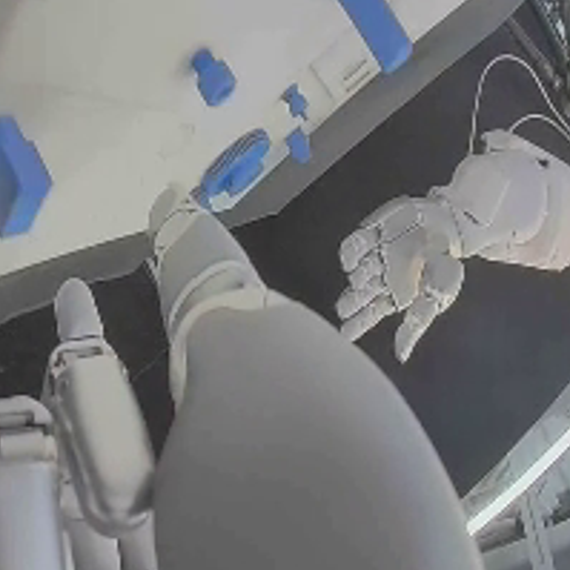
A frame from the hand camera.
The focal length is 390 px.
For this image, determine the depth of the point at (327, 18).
0.18 metres
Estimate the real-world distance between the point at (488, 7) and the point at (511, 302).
1.11 metres
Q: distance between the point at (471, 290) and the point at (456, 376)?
0.25 metres
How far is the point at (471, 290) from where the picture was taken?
1.32 metres
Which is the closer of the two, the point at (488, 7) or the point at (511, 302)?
the point at (488, 7)
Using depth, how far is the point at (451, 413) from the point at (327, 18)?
1.40 metres
